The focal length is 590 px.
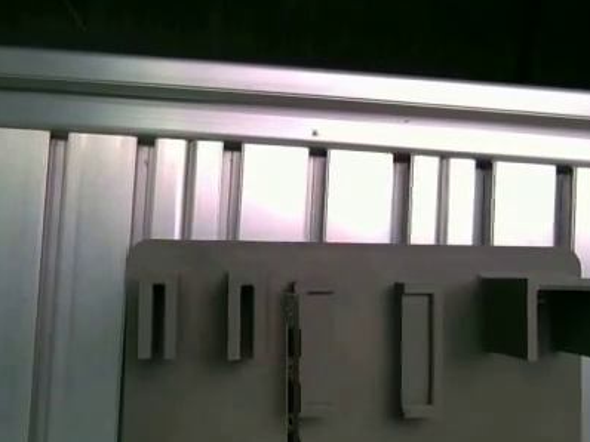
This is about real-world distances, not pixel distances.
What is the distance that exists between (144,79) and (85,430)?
0.16 metres

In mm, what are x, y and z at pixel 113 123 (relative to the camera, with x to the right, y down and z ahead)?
(-82, -44, 262)

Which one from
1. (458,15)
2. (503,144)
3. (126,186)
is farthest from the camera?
(458,15)

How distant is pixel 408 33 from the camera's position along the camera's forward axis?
1086 millimetres

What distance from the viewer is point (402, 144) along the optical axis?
277mm

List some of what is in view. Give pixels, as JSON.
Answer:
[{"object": "stick", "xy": [294, 367]}]

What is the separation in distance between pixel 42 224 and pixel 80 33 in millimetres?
875

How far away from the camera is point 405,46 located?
108.3cm

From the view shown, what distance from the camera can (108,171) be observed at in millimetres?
260

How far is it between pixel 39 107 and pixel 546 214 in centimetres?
23.9

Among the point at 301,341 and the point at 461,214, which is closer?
the point at 301,341

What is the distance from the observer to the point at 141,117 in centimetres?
26.4

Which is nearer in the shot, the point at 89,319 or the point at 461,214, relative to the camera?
the point at 89,319

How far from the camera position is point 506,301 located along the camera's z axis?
0.25 m

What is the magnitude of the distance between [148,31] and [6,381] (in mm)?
894

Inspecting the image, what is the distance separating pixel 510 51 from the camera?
3.622 feet

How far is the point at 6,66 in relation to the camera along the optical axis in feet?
0.84

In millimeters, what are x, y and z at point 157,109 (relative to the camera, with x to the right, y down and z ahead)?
(-62, -51, 266)
